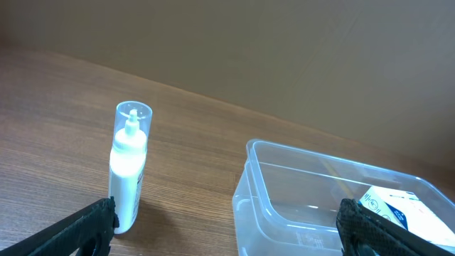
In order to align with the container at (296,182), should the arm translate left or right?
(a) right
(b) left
a
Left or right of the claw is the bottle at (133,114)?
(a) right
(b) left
b
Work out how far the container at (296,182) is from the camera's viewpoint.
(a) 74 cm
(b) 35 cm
b
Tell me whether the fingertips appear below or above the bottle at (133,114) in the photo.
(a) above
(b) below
b
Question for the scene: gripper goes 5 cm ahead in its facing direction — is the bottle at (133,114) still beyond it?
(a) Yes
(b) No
a
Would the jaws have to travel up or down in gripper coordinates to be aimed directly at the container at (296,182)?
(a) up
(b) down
b
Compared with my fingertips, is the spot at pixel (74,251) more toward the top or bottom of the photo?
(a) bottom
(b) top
a
